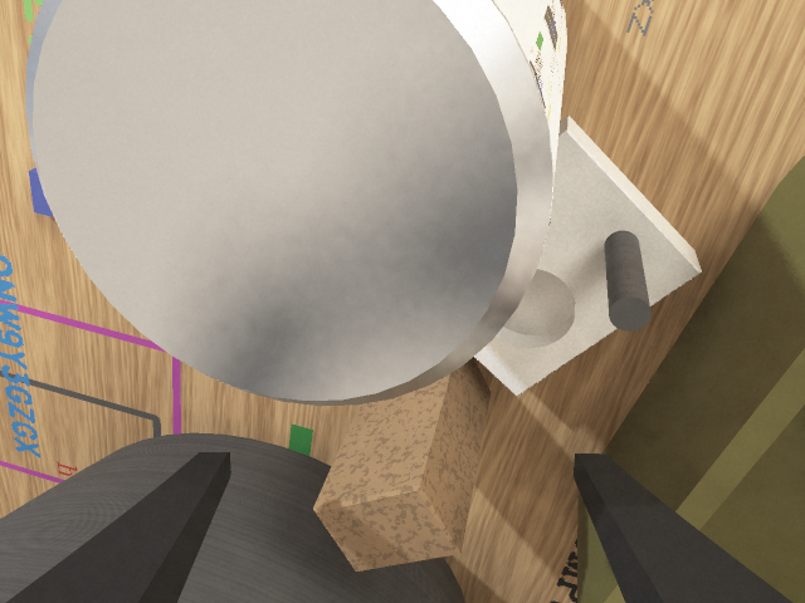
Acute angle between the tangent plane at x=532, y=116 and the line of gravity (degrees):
45
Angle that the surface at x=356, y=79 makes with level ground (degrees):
0
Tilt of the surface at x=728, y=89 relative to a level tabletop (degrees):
0
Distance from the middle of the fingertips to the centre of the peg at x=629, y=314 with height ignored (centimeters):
5.6
